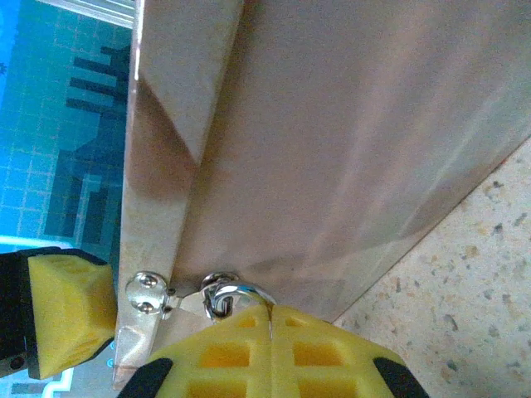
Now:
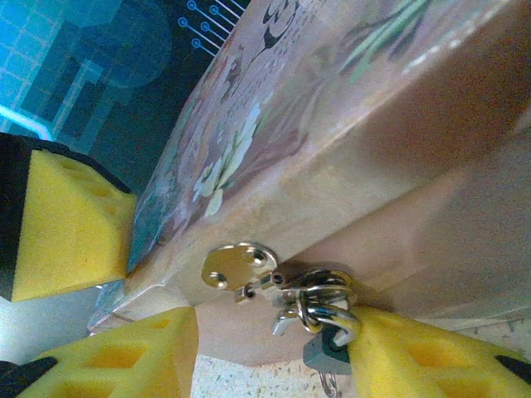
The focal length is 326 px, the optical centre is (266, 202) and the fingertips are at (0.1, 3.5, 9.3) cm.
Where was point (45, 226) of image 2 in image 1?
[46, 311]
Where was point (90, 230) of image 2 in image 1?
[71, 301]
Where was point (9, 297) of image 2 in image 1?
[38, 376]
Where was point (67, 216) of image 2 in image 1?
[57, 297]
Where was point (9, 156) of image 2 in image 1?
[16, 268]
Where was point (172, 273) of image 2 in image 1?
[121, 313]
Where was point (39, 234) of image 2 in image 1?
[44, 318]
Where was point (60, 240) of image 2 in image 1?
[57, 317]
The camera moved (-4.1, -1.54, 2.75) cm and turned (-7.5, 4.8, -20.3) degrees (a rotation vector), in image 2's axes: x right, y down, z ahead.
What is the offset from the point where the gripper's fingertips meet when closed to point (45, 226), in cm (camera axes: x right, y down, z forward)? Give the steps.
Same point in image 1: (46, 311)
Lens distortion: small
Without the rotation = (46, 311) rotated by (7.5, -4.8, 20.3) degrees = (-9, 181)
Shift in x = -9 − 45 = -54 px
Pixels from centre = -9 − 266 = -275 px
Depth = (focal length × move right − pixels from centre × move ahead) ÷ shift = (326 × (-4.1) − (-275) × 2.75) ÷ (-54) = (-1336.6 − (-756.25)) ÷ (-54) = -580.35 ÷ (-54) = 10.7 cm
Right of the camera = (x − centre x) × depth ÷ focal length = (45 − 266) × 10.7 ÷ 326 = -7.3 cm
Down from the camera = (y − centre y) × depth ÷ focal length = (226 − 202) × 10.7 ÷ 326 = 0.8 cm
Offset = (right, down, depth) − fingertips = (-7.3, 0.8, 10.7) − (0.1, 3.5, 9.3) = (-7.4, -2.7, 1.4) cm
Would closing now pinch that exact spot? no
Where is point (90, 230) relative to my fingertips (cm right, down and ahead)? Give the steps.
Same point in image 1: (71, 301)
Lens distortion: small
Without the rotation = (71, 301) rotated by (7.5, -4.8, 20.3) degrees = (20, 180)
Shift in x = 20 − 90 = -70 px
Pixels from centre = 20 − 266 = -246 px
Depth = (focal length × move right − pixels from centre × move ahead) ÷ shift = (326 × (-4.1) − (-246) × 2.75) ÷ (-70) = (-1336.6 − (-676.5)) ÷ (-70) = -660.1 ÷ (-70) = 9.4 cm
Right of the camera = (x − centre x) × depth ÷ focal length = (90 − 266) × 9.4 ÷ 326 = -5.1 cm
Down from the camera = (y − centre y) × depth ÷ focal length = (230 − 202) × 9.4 ÷ 326 = 0.8 cm
Offset = (right, down, depth) − fingertips = (-5.1, 0.8, 9.4) − (0.1, 3.5, 9.3) = (-5.2, -2.7, 0.1) cm
Would closing now pinch that exact spot? no
